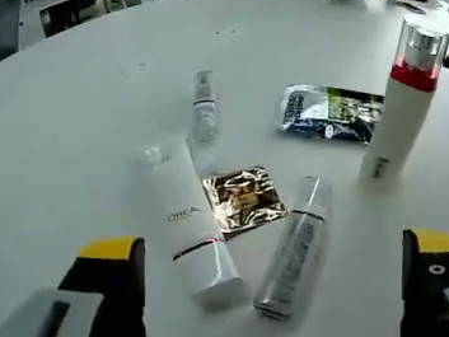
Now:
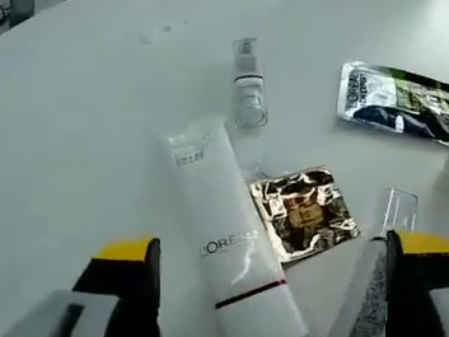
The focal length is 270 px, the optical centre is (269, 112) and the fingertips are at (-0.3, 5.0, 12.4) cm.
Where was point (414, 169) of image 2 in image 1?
[338, 164]
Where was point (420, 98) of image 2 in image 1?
[352, 110]
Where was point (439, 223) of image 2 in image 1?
[359, 204]
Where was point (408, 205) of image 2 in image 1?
[326, 189]
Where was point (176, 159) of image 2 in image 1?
[148, 163]
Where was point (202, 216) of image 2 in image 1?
[166, 202]
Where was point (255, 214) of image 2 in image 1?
[205, 200]
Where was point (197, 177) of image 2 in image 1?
[163, 176]
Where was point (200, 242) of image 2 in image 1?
[164, 218]
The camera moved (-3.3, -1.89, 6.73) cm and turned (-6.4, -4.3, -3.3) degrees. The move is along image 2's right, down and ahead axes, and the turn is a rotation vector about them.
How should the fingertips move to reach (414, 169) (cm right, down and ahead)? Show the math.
Same point in image 1: (338, 164)
Lens distortion: too large to triangulate
Estimated depth ~ 20.6 cm
Right of the camera ~ 12.6 cm
Down from the camera ~ 4.9 cm
From the fingertips = (right, down, depth) - fingertips = (12.6, 4.9, 20.6) - (-0.3, 5.0, 12.4) = (12.9, -0.1, 8.2) cm
Between the fingers? no
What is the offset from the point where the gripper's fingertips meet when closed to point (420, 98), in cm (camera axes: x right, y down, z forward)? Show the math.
Same point in image 1: (352, 110)
Lens distortion: too large to triangulate
Estimated depth ~ 26.9 cm
Right of the camera ~ 17.0 cm
Down from the camera ~ -1.6 cm
From the fingertips = (right, down, depth) - fingertips = (17.0, -1.6, 26.9) - (-0.3, 5.0, 12.4) = (17.3, -6.6, 14.5) cm
Between the fingers? no
